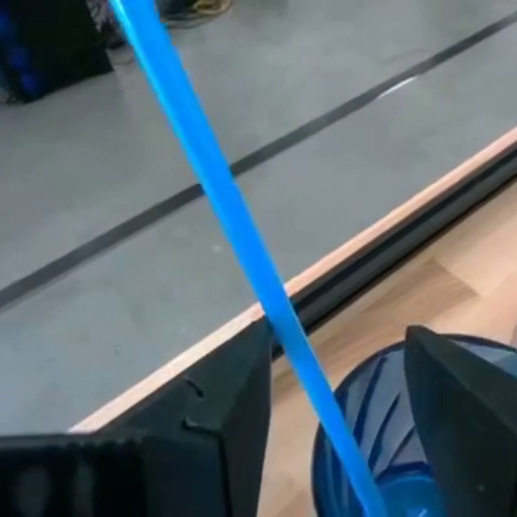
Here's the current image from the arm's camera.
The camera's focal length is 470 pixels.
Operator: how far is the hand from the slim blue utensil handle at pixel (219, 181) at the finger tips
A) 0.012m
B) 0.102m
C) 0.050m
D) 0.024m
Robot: C) 0.050m
